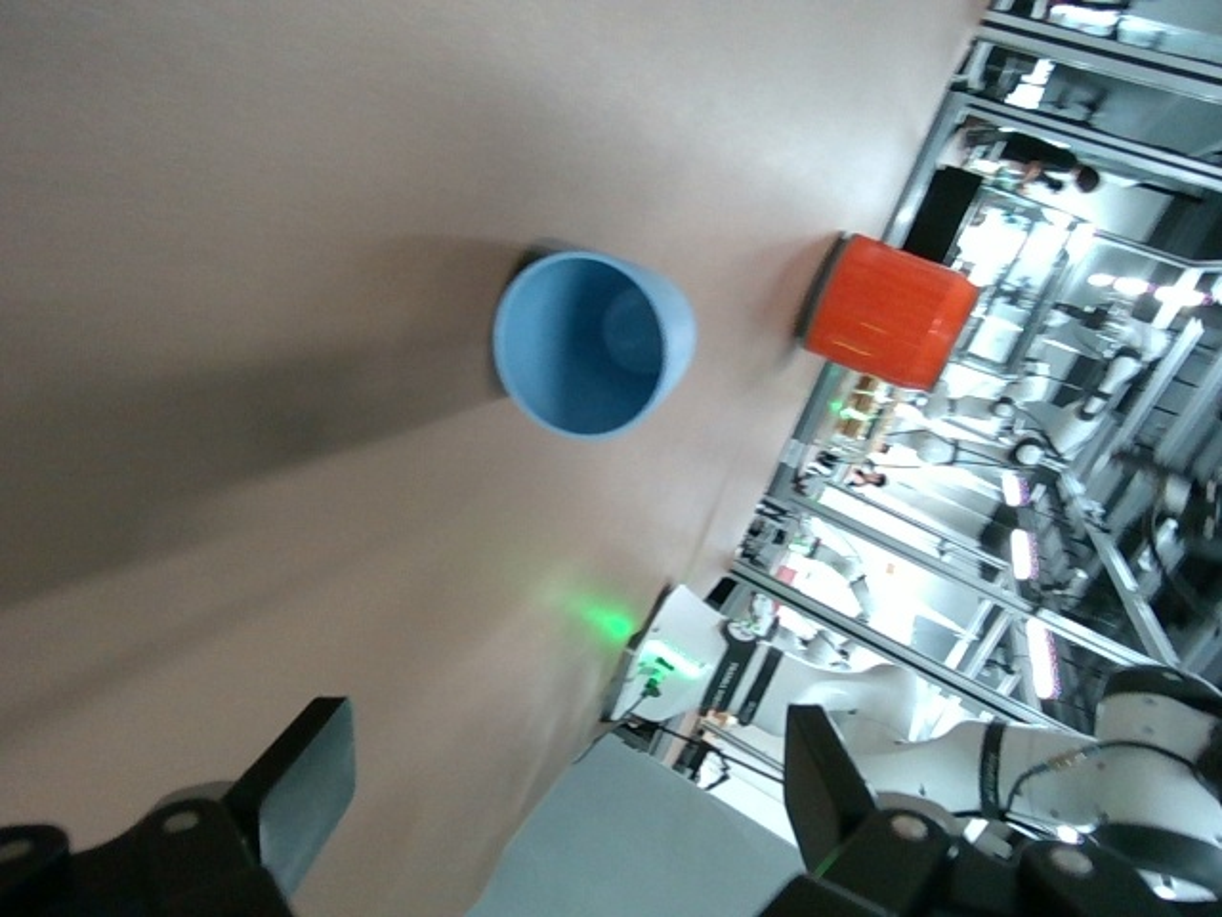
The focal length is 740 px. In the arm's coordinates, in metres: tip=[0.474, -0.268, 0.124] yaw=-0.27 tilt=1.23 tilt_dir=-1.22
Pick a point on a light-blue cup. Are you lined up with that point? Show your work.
Light-blue cup: pixel (596, 333)
Going straight down, the gripper lands at: (176, 503)
Offset right in the image ≈ 0.206 m
Offset up in the image ≈ -0.112 m (as if seen from straight overhead; perspective puts the point's pixel above the landing spot)
Image right, in the arm's axes = (cos(yaw), sin(yaw)) = (cos(-0.27), sin(-0.27)) = (0.964, -0.267)
Image up, in the arm's axes = (-sin(yaw), cos(yaw)) = (0.267, 0.964)
Move = offset right · image right + offset up · image up = 0.206 · (0.964, -0.267) + (-0.112) · (0.267, 0.964) = (0.169, -0.163) m
Goal = tip + move = (0.474, -0.268) + (0.169, -0.163) = (0.643, -0.431) m
Distance to move = √(0.169² + (-0.163)²) = 0.235 m
Lined up (within 0.02 m)? 0.235 ≥ 0.02, so no
